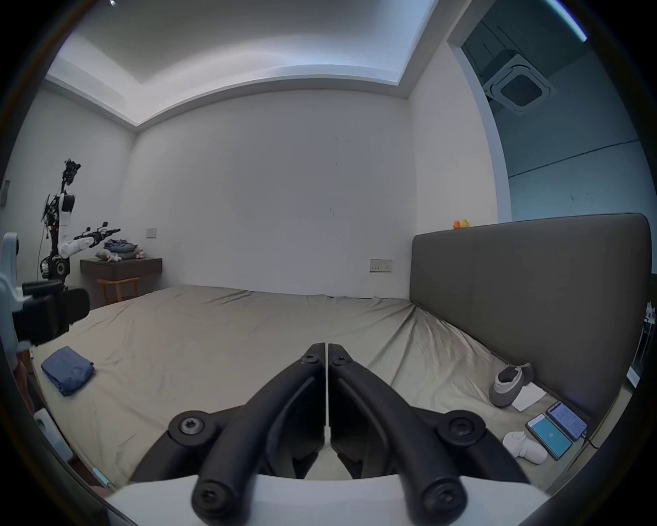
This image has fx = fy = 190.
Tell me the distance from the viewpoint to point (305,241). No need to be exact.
~143 centimetres
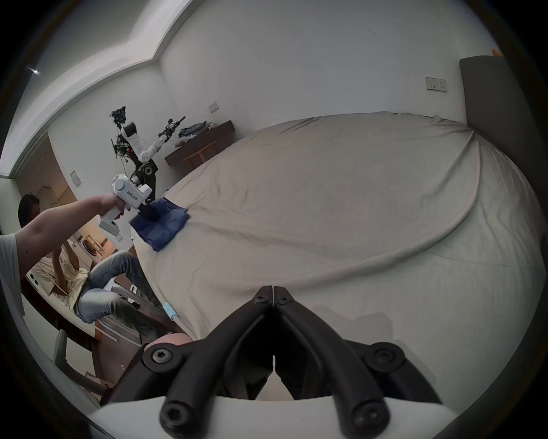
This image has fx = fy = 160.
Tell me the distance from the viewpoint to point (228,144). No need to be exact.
~182 centimetres
